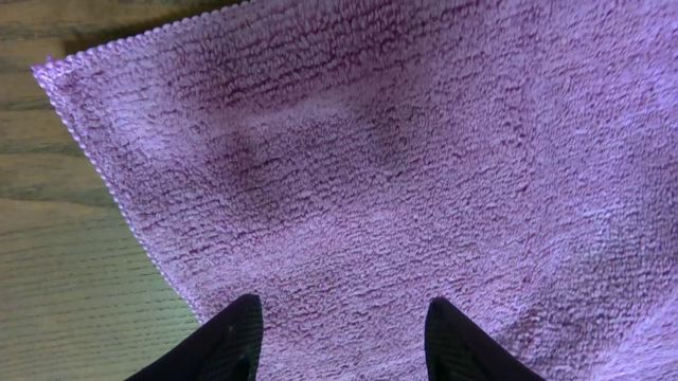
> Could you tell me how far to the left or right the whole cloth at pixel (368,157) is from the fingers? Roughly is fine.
right: 1 centimetre
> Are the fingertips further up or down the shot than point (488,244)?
down
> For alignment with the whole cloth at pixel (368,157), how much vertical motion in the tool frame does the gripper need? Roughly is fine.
up: 3 centimetres
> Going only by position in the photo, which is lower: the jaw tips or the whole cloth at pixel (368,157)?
the jaw tips
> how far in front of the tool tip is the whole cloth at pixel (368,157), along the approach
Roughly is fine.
~5 centimetres
